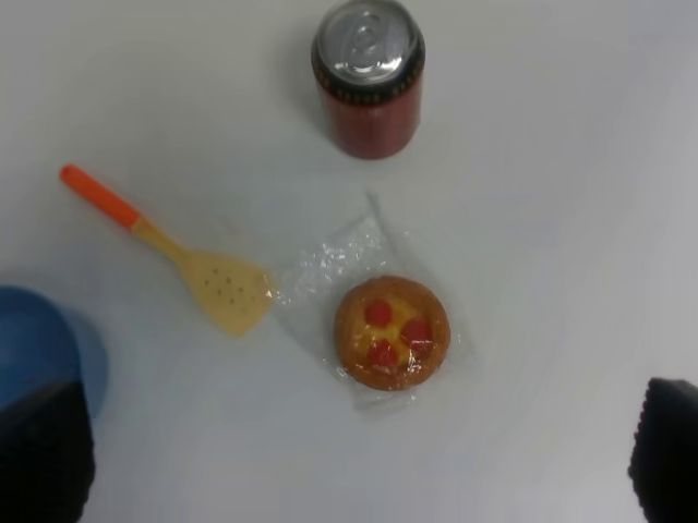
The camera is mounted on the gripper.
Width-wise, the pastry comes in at 71 millimetres.
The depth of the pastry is 411 millimetres.
